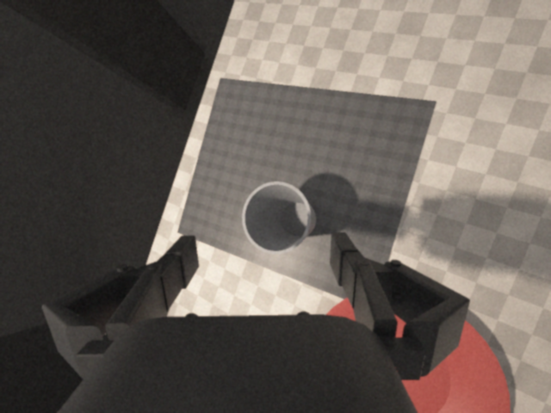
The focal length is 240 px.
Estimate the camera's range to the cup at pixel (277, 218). 31.2 centimetres
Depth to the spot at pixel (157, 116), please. 165.4 centimetres
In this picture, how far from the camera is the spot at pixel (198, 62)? 153.2 centimetres
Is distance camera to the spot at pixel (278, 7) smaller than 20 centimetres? no
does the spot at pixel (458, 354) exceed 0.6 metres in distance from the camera no
